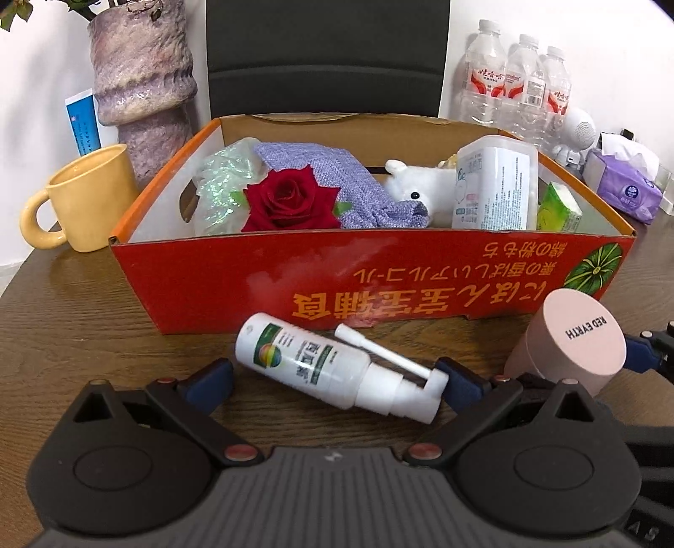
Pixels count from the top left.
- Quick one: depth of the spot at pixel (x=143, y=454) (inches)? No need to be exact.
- 2 in.
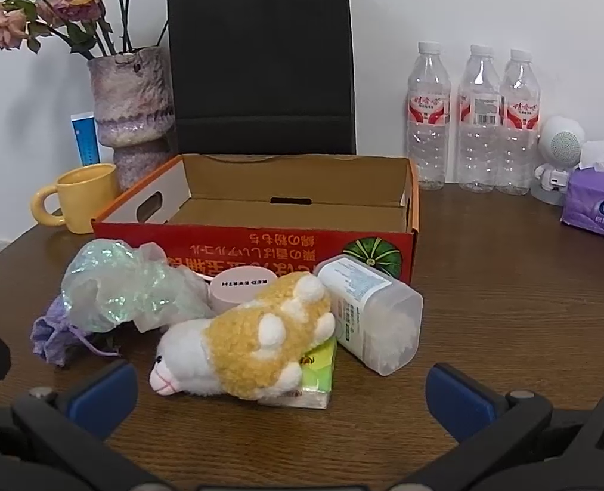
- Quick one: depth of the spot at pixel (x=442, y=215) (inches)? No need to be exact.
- 23 in.
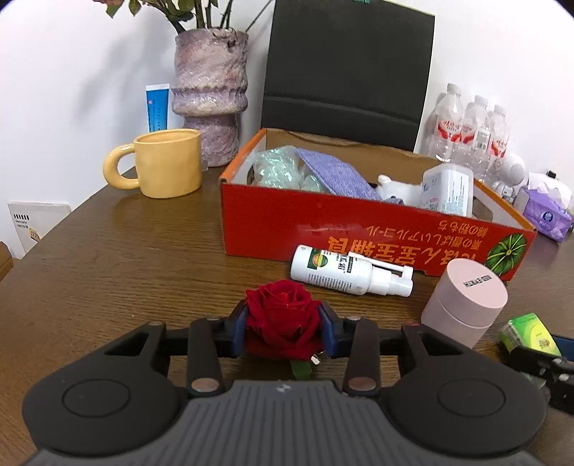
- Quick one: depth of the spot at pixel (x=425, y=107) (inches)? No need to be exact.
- 18 in.
